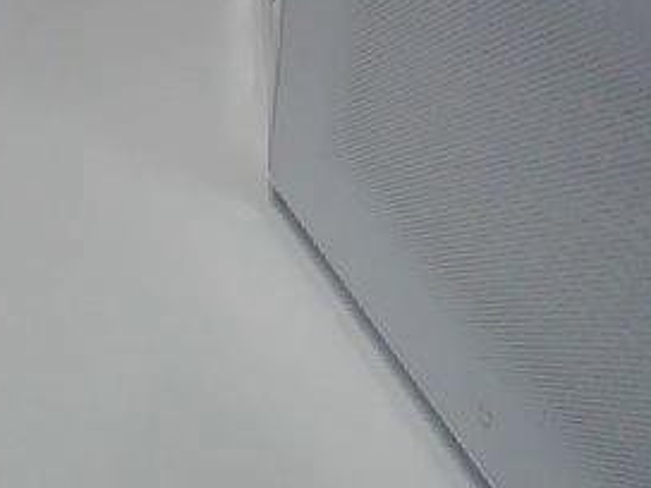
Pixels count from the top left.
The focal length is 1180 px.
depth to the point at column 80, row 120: 23 in
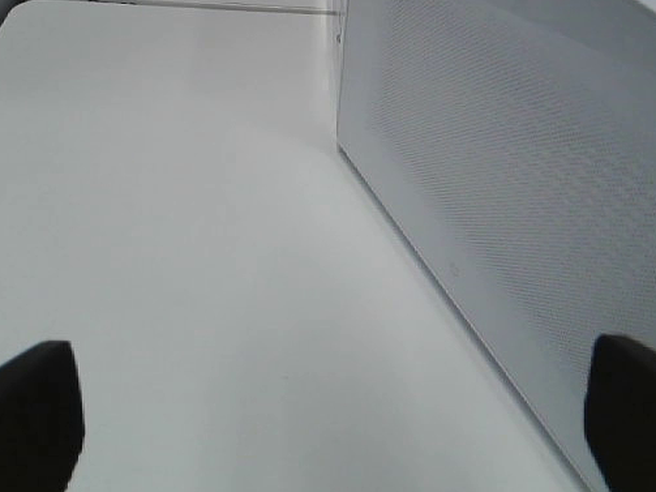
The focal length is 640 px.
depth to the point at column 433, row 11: 14 in
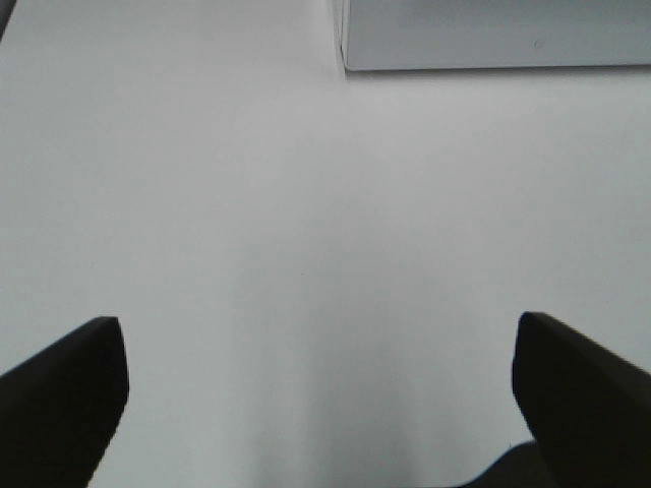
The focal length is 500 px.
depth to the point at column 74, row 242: 16 in
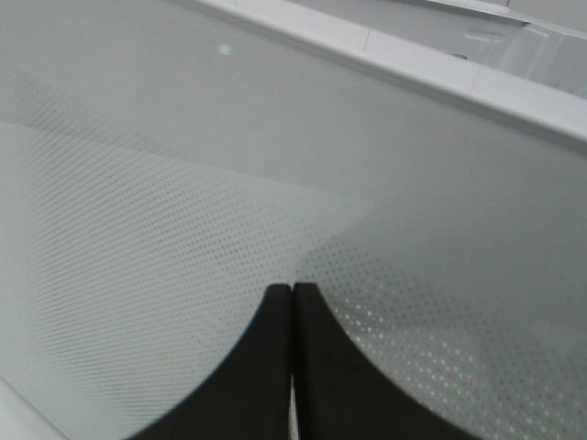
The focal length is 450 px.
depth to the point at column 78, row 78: 6 in
